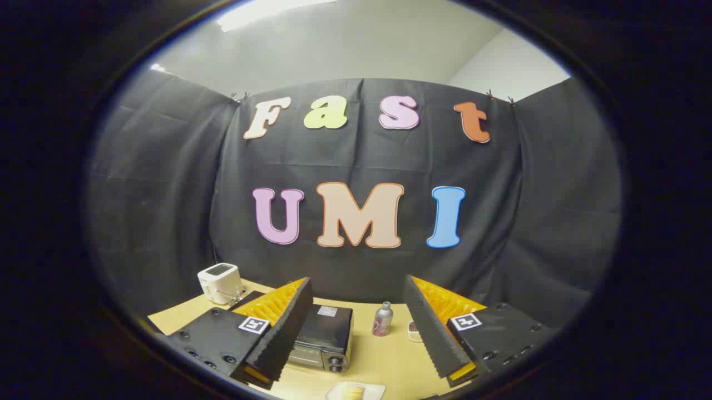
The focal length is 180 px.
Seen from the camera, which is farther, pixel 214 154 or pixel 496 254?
pixel 214 154

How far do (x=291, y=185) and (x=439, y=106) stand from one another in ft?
2.70

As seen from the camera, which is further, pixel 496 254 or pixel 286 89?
pixel 286 89

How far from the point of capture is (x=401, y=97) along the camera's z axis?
0.71m

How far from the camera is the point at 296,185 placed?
2.553ft

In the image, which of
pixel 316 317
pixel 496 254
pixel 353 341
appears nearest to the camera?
pixel 316 317

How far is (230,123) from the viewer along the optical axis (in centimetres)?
85.5

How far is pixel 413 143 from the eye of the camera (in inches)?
27.94

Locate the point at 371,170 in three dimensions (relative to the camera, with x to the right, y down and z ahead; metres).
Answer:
(0.045, -0.174, 0.731)

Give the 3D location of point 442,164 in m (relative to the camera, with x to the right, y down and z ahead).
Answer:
(0.345, -0.209, 0.696)

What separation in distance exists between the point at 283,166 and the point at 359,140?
37.7 centimetres

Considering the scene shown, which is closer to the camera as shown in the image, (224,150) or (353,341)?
(353,341)

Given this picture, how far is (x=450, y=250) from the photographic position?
0.71 meters

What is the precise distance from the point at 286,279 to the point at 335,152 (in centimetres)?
75.2

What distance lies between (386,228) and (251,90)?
1.39m

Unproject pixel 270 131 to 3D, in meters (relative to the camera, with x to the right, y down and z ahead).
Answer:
(-0.486, -0.467, 0.809)

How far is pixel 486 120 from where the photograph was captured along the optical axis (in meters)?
0.65

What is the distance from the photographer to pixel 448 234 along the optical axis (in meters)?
0.71

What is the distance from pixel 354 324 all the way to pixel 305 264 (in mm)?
389

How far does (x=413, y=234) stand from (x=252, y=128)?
3.553 ft

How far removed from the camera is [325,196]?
2.469 feet

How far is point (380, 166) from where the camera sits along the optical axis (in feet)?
2.39

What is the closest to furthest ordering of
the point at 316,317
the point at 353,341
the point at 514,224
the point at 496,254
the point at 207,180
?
the point at 316,317
the point at 353,341
the point at 514,224
the point at 496,254
the point at 207,180
